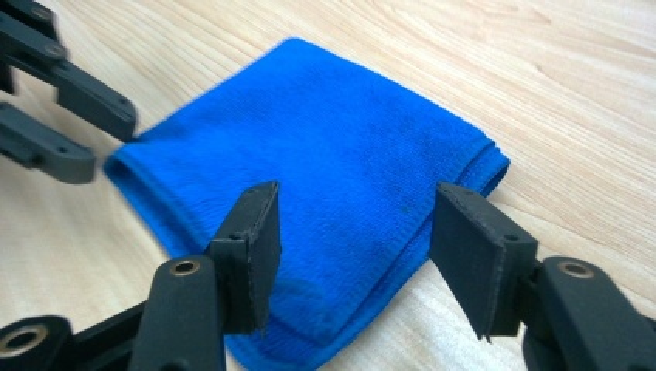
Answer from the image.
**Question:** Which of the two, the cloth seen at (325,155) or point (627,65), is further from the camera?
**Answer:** Point (627,65)

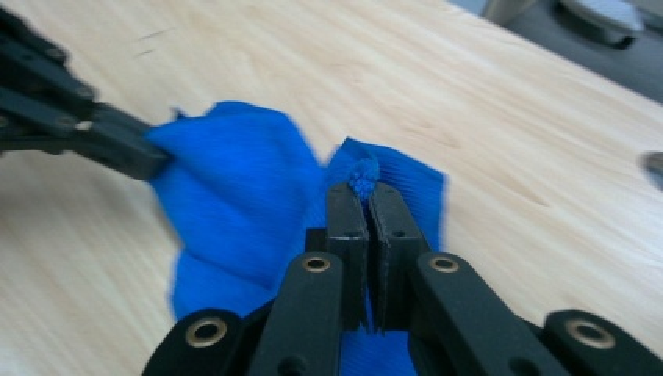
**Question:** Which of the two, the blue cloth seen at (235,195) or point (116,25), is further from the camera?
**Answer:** Point (116,25)

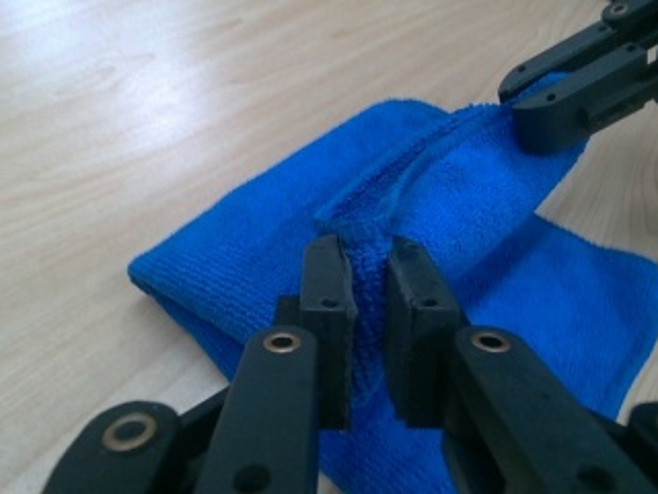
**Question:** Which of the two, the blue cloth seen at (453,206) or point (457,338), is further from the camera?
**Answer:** The blue cloth seen at (453,206)

